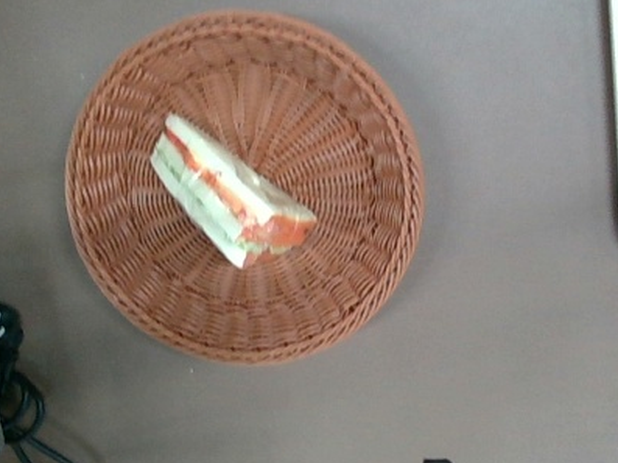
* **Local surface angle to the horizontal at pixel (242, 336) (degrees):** 54°
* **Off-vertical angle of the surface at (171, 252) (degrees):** 88°
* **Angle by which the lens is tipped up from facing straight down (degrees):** 14°
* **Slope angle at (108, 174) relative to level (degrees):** 60°
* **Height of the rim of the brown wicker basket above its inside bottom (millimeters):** 43 mm
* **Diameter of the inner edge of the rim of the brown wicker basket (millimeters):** 276 mm
